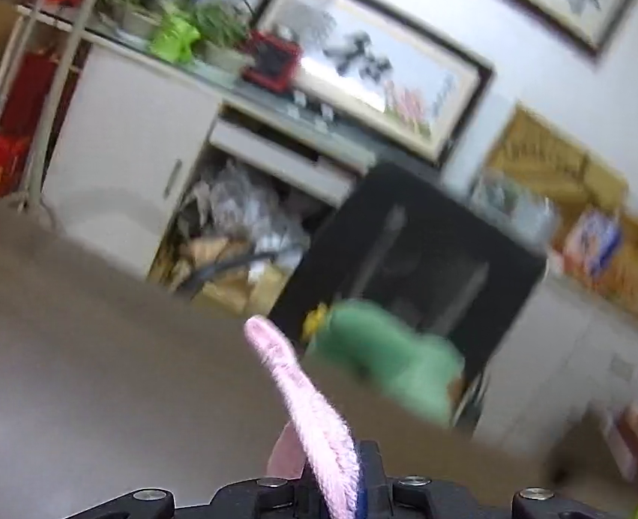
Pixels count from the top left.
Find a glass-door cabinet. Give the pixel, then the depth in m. I can't answer that: there isn't a glass-door cabinet in the photo.
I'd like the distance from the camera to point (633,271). It's about 1.74 m away.
